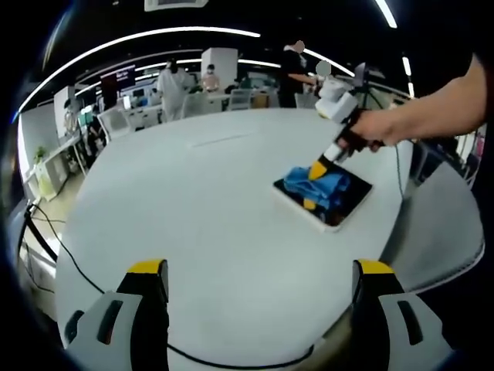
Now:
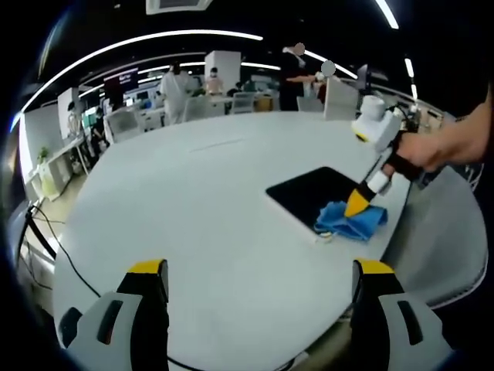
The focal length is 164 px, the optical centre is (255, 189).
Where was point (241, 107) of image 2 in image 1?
[239, 104]
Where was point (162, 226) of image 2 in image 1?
[168, 220]
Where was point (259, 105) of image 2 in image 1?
[256, 102]
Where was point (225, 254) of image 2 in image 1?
[235, 246]
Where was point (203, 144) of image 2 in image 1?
[204, 139]
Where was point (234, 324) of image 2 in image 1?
[249, 315]
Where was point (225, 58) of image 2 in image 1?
[221, 55]
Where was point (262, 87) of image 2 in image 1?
[258, 84]
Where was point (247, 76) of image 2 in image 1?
[243, 73]
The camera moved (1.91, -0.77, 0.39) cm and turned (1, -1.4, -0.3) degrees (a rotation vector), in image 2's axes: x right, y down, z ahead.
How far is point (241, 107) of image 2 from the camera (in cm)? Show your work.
In image 1: (239, 104)
Lens distortion: too large to triangulate
Estimated depth: about 306.4 cm
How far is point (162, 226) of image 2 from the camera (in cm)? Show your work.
In image 1: (168, 220)
Lens distortion: too large to triangulate
Estimated depth: about 25.0 cm
